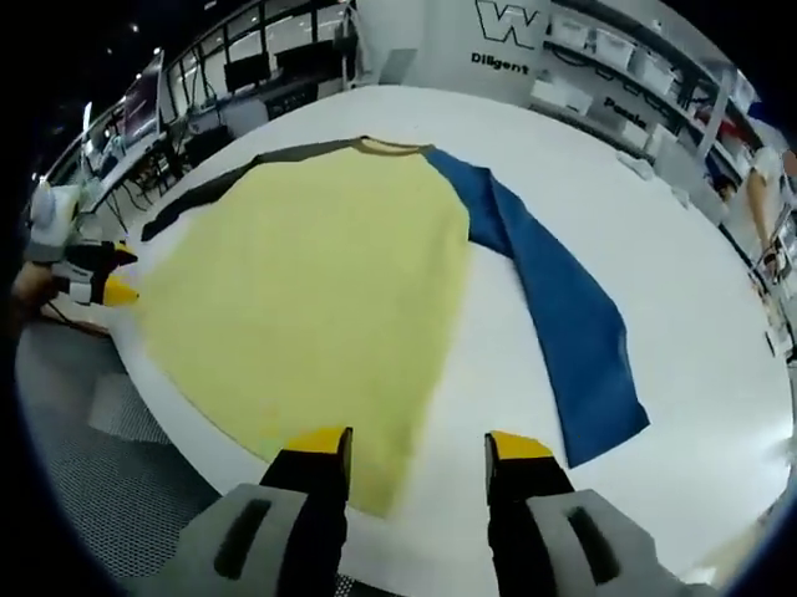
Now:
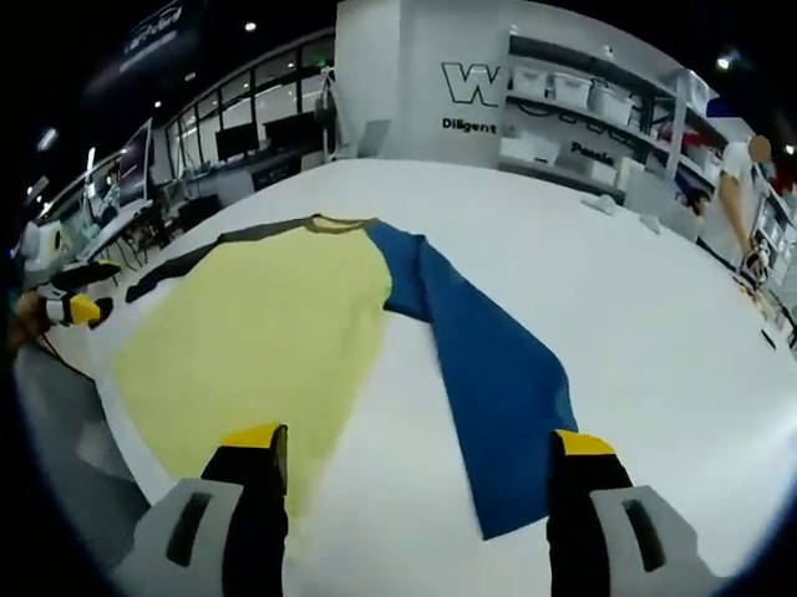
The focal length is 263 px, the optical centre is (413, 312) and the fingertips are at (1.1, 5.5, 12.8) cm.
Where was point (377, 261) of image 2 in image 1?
[447, 190]
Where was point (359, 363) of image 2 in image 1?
[451, 295]
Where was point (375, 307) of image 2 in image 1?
[459, 237]
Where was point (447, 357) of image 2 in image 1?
[533, 293]
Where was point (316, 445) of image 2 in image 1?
[413, 387]
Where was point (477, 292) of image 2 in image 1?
[545, 231]
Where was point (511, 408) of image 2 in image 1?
[587, 348]
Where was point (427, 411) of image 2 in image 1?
[521, 346]
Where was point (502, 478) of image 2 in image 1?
[584, 412]
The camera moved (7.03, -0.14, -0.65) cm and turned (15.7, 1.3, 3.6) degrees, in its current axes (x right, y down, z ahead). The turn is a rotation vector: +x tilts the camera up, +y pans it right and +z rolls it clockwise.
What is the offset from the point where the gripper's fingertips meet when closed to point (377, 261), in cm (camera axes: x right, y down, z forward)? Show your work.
Match in image 1: (447, 190)
Lens distortion: small
With the camera's turn undone = (447, 190) rotated by (-15.7, -1.3, -3.6) degrees = (433, 268)
Shift in x = 433 - 377 = 56 px
Pixels from centre = 433 - 413 = 20 px
Depth = (focal length · move right - pixels from centre · move ahead) / shift = (263 · 7.03 - 20 · (-0.65)) / 56 = (1848.89 - (-13)) / 56 = 1861.89 / 56 = 33.2 cm
Right of the camera = (x - centre x) · depth / focal length = (377 - 413) · 33.2 / 263 = -4.5 cm
Down from the camera = (y - centre y) · depth / focal length = (261 - 312) · 33.2 / 263 = -6.4 cm
Offset = (right, down, depth) - fingertips = (-4.5, -6.4, 33.2) - (1.1, 5.5, 12.8) = (-5.6, -11.9, 20.4) cm
Between the fingers? no
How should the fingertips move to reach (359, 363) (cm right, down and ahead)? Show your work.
Match in image 1: (451, 295)
Lens distortion: small
With the camera's turn undone = (451, 295) rotated by (-15.7, -1.3, -3.6) degrees = (447, 366)
Shift in x = 447 - 359 = 88 px
Pixels from centre = 447 - 413 = 34 px
Depth = (focal length · move right - pixels from centre · move ahead) / shift = (263 · 7.03 - 34 · (-0.65)) / 88 = (1848.89 - (-22.1)) / 88 = 1870.99 / 88 = 21.3 cm
Right of the camera ≈ -4.5 cm
Down from the camera ≈ 4.3 cm
Offset = (right, down, depth) - fingertips = (-4.5, 4.3, 21.3) - (1.1, 5.5, 12.8) = (-5.6, -1.2, 8.5) cm
Between the fingers? no
